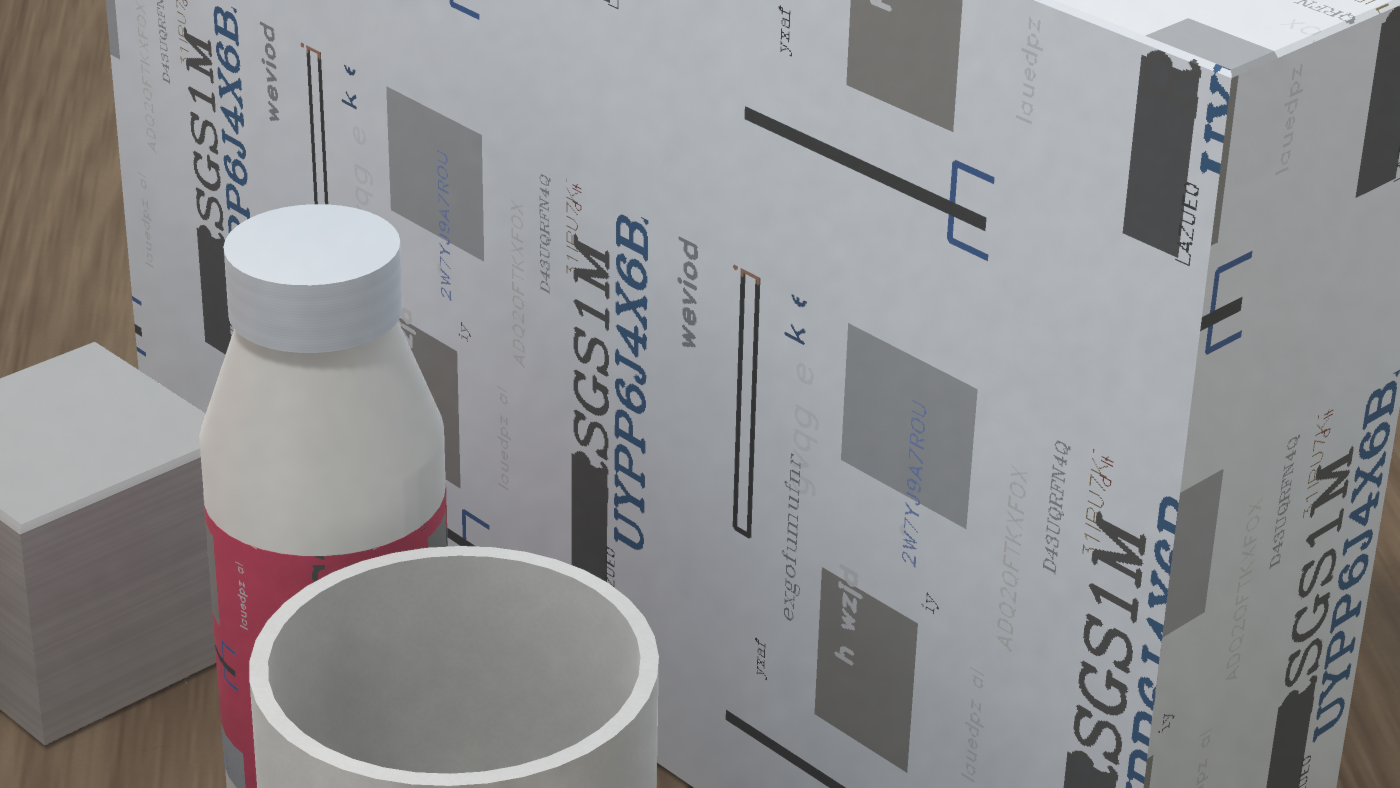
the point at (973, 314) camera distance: 46.1 centimeters
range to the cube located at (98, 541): 56.3 centimeters
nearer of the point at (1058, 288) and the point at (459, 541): The point at (1058, 288)
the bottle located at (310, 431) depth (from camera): 49.5 centimeters
